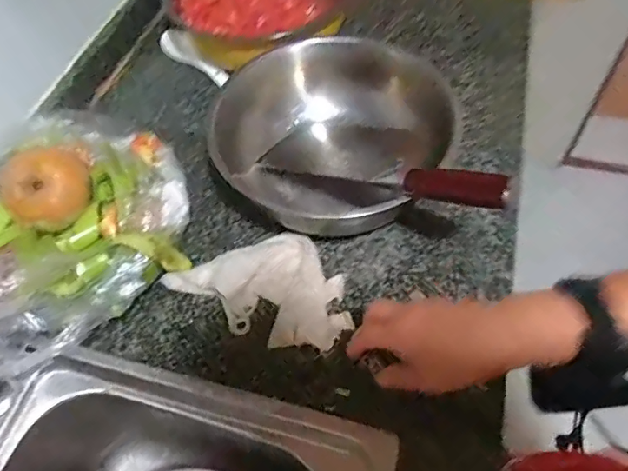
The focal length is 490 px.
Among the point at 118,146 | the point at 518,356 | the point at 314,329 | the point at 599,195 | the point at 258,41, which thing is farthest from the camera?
the point at 599,195

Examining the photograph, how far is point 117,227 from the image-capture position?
0.480 metres

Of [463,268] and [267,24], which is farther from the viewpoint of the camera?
[267,24]

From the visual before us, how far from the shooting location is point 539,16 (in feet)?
4.106

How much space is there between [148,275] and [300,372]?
0.180 meters

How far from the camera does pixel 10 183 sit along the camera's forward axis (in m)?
0.454

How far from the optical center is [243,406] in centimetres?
44.5

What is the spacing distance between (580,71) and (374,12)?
0.826m

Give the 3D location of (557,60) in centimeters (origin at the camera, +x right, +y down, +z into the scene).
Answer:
(64.2, -46.2, 130.4)

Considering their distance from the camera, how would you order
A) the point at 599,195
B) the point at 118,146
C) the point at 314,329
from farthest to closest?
the point at 599,195 > the point at 118,146 > the point at 314,329

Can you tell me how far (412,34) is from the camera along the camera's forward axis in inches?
28.97

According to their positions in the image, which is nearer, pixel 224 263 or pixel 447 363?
pixel 447 363

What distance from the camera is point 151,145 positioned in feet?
1.827

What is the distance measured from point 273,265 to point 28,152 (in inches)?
9.98

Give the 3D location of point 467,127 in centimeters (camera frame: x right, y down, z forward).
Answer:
(18.8, -13.2, 60.4)

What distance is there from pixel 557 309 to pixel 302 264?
0.837ft

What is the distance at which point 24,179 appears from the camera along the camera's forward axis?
45.6 cm

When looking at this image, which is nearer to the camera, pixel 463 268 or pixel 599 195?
pixel 463 268

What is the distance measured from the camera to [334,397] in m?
0.450

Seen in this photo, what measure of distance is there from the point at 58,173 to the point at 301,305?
0.871ft

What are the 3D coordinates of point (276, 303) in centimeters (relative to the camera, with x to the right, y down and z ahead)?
(-3.8, 6.9, 49.7)

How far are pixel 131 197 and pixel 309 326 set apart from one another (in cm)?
22.1

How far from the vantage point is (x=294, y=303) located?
19.49 inches
